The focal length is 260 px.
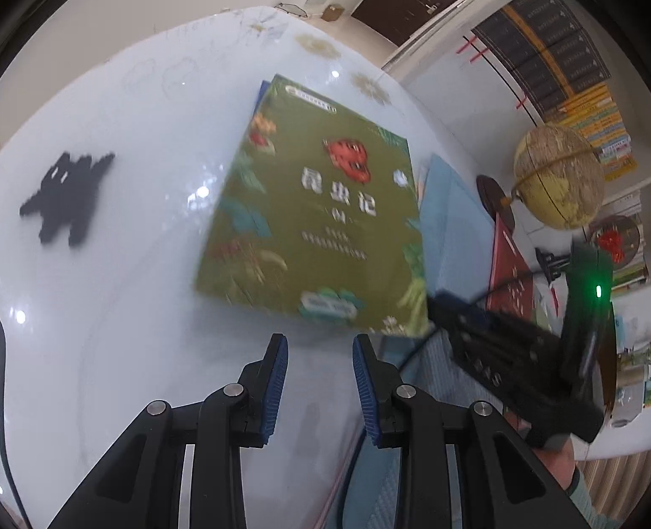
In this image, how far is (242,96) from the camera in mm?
196

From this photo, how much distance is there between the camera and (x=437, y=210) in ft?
0.900

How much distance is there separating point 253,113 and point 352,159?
0.323 ft

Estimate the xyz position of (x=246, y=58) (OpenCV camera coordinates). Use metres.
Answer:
(-0.088, -0.239, 0.217)

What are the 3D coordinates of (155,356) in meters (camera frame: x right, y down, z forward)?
(-0.093, 0.050, 0.113)

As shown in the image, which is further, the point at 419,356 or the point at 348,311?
the point at 419,356

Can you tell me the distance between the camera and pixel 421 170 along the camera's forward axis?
29.5 centimetres

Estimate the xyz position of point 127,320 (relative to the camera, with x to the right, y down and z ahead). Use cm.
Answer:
(-11.0, 3.0, 11.1)

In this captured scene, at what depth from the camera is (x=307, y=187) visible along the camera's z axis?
0.546 ft

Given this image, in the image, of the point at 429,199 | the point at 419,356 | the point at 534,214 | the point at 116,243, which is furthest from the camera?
the point at 534,214

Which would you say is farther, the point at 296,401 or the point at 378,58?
the point at 378,58

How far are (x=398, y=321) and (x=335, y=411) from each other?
7.5cm

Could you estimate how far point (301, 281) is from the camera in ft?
0.476

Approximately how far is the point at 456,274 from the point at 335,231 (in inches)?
6.57

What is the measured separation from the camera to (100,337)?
0.325ft

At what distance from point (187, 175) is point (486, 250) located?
1.206ft

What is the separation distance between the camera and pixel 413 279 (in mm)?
187

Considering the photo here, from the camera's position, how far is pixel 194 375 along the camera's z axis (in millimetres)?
121

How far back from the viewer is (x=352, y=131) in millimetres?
211

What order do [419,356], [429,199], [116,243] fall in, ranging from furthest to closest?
[429,199] → [419,356] → [116,243]

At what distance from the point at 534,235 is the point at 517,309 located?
35.7cm

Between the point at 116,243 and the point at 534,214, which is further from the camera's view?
the point at 534,214

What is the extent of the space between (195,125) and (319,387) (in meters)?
0.214
